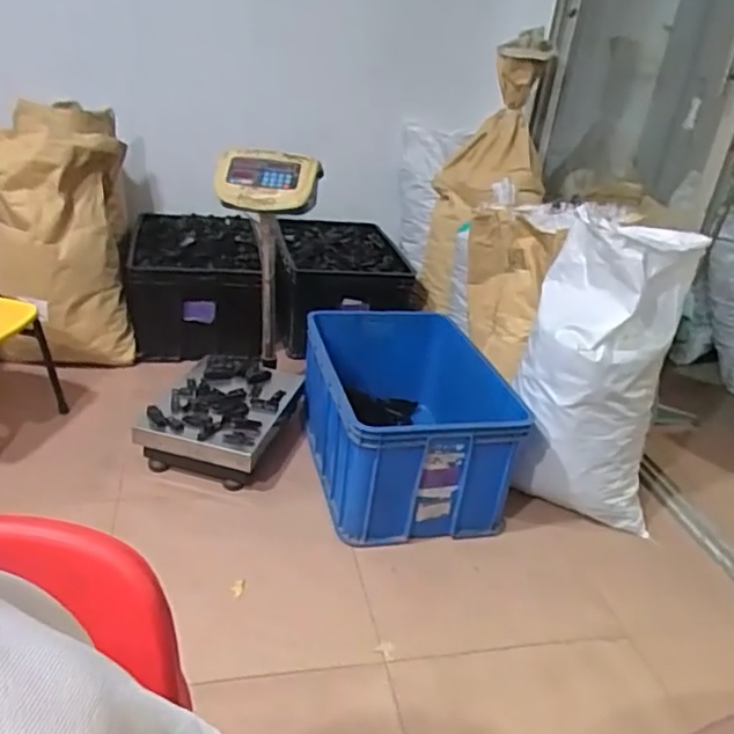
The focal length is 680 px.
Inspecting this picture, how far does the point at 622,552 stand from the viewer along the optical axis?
1.54m

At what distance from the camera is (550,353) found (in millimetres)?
1565

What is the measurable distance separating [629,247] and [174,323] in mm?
1266

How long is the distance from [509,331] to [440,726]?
1.03 meters

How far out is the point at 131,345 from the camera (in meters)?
1.97

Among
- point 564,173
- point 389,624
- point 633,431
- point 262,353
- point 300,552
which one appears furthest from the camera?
point 564,173

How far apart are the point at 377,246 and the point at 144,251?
796mm

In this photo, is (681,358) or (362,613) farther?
(681,358)

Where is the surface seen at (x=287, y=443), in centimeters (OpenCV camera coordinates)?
(-21.7, 21.1, 185.3)

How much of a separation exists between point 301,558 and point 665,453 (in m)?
1.17

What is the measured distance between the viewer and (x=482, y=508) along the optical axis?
149.7 cm

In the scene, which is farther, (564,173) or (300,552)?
(564,173)

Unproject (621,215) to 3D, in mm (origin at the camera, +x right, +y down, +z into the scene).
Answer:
(651, -387, 1731)

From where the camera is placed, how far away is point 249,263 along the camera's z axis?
2.12 metres

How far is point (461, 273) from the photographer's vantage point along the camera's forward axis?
2.09 metres

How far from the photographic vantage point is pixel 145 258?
200.7 centimetres

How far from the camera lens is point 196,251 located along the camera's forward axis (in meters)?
2.20

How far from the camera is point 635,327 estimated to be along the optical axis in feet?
4.90

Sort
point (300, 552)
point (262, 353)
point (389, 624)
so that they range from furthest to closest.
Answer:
1. point (262, 353)
2. point (300, 552)
3. point (389, 624)

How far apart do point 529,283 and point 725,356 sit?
4.169 feet

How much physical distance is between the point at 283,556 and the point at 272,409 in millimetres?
395

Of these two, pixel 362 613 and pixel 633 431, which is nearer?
pixel 362 613

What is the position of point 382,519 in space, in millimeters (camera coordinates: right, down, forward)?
(34, 332, 1474)
